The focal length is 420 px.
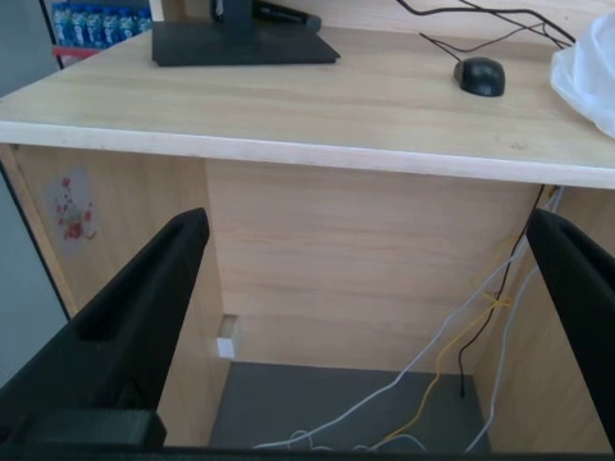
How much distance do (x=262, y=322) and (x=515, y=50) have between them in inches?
33.68

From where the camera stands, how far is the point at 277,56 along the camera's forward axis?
50.5cm

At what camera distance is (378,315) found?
1074 mm

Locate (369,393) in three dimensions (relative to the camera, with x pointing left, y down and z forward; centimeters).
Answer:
(-17.2, 45.7, 114.5)

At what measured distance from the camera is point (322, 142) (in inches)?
12.95

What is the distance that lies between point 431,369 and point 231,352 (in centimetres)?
56.7

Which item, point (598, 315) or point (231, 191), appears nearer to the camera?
point (598, 315)

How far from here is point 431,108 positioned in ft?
1.34

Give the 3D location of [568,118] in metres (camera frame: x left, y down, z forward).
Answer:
(-0.266, -0.115, 0.407)

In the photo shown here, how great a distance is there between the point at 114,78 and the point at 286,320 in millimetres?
801

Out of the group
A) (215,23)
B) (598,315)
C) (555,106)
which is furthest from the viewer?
(215,23)

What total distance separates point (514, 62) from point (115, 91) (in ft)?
1.70

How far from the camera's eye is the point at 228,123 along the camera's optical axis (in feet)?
1.16

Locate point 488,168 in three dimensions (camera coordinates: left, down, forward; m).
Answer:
(-0.142, -0.049, 0.318)

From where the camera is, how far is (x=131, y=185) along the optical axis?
1.892ft

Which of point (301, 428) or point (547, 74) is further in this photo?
point (301, 428)

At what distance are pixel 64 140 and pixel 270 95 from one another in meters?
0.18

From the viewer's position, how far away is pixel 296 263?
987mm

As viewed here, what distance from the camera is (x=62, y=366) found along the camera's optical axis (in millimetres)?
76

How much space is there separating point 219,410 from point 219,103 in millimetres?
957

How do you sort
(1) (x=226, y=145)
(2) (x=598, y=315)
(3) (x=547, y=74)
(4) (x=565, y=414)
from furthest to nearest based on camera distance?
(4) (x=565, y=414)
(3) (x=547, y=74)
(1) (x=226, y=145)
(2) (x=598, y=315)

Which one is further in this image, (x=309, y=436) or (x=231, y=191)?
(x=309, y=436)

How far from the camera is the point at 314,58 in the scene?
0.51 metres
